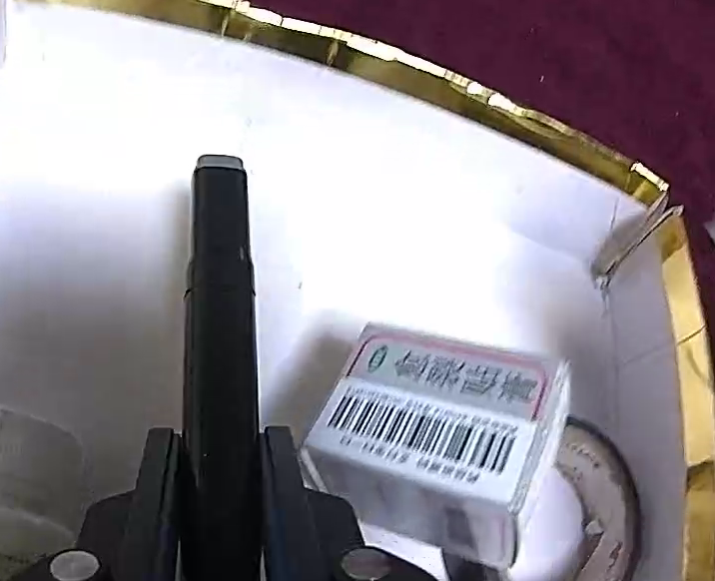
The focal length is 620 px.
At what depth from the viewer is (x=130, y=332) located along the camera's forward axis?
0.139 metres

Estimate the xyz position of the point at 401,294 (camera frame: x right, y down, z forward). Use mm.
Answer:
(13, 1, 176)

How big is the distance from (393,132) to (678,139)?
225 millimetres

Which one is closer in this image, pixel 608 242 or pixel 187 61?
pixel 187 61

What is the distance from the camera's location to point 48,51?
0.151 meters

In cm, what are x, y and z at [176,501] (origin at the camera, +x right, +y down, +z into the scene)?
(-2.9, 3.6, 9.6)

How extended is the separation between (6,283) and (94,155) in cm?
4.5

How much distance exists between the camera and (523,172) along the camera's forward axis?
0.616 ft

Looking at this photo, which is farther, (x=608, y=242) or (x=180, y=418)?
(x=608, y=242)

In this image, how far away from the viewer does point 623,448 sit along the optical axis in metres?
0.177

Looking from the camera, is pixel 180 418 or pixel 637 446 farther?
pixel 637 446

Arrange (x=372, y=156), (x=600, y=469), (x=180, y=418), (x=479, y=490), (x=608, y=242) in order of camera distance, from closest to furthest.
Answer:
(x=479, y=490) → (x=180, y=418) → (x=600, y=469) → (x=372, y=156) → (x=608, y=242)

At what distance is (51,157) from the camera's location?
14.9cm

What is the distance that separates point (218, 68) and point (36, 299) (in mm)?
82

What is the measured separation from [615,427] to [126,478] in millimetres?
148

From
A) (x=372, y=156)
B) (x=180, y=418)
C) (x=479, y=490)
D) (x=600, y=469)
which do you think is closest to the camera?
(x=479, y=490)

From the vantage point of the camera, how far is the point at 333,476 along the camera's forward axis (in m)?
0.125

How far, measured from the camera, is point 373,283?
0.572 ft

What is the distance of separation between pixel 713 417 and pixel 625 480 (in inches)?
1.23

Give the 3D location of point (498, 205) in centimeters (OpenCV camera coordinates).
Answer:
(4.6, -2.7, 19.4)

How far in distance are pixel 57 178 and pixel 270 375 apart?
0.254 ft

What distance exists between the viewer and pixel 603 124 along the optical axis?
0.933 ft

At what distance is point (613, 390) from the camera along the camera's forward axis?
0.192m
